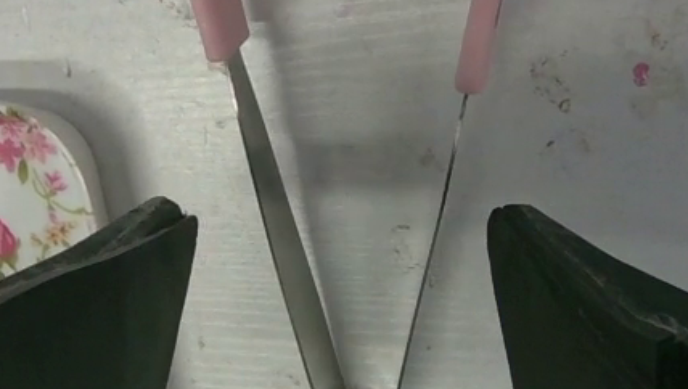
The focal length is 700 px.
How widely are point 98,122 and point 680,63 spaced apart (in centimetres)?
14.6

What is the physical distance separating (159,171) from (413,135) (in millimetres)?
70

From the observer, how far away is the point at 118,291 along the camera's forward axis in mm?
104

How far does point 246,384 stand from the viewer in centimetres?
21.5

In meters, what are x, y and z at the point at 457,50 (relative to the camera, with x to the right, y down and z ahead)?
(0.026, -0.034, 0.161)

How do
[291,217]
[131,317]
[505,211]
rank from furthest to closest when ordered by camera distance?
[291,217], [505,211], [131,317]

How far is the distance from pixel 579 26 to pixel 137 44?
0.11m

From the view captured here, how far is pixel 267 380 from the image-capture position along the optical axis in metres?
0.21

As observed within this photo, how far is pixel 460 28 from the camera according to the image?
0.520ft

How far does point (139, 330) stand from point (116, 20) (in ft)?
0.30

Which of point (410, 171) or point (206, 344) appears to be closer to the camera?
point (410, 171)

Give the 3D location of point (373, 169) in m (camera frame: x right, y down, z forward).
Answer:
(0.008, -0.007, 0.178)

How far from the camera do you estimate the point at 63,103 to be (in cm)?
18.6

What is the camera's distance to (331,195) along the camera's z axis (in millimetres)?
183

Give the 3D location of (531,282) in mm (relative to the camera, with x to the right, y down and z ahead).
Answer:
(30, 14, 114)

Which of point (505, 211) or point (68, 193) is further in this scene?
point (68, 193)

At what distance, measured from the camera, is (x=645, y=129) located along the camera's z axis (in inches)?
6.31

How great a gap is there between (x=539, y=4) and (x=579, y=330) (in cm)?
8.7

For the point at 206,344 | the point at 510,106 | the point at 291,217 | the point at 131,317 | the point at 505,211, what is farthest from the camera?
the point at 206,344

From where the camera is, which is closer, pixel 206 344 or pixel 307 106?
pixel 307 106

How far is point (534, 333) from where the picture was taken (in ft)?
0.37

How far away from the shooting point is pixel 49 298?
0.09 meters

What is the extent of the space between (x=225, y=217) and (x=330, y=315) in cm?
4.0
